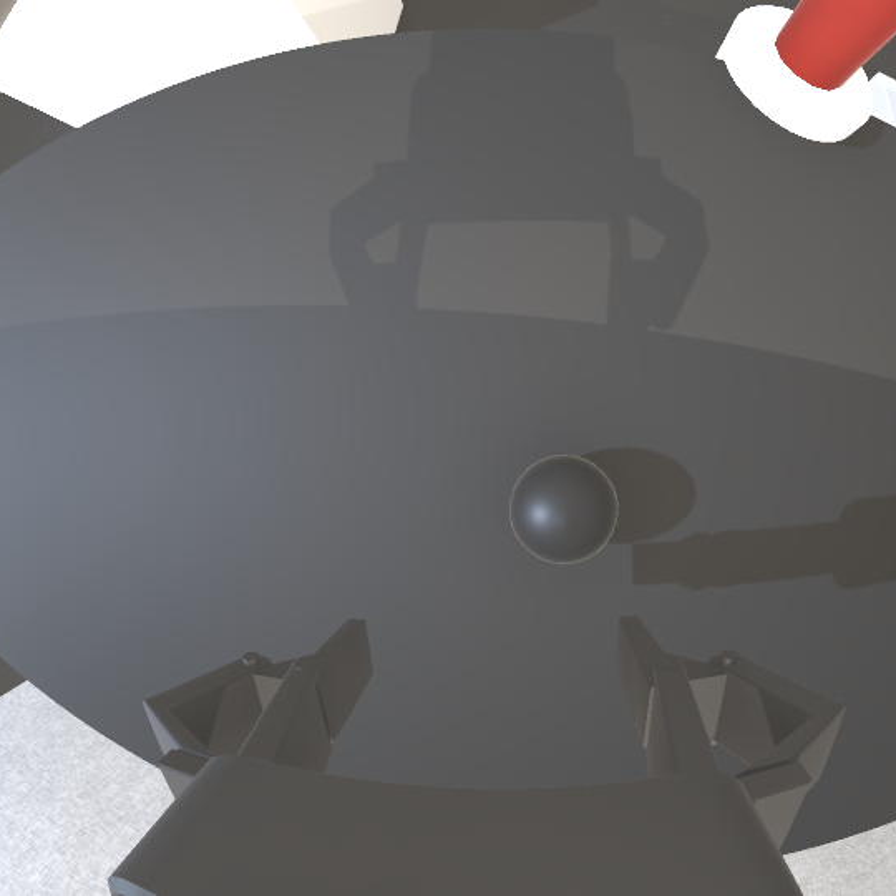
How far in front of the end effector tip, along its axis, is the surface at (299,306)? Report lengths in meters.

0.079

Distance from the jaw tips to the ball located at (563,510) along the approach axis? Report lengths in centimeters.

3.5

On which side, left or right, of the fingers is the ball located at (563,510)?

right

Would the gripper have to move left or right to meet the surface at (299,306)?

left

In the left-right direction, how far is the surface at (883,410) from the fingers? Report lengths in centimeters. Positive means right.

20.0

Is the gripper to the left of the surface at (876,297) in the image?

yep

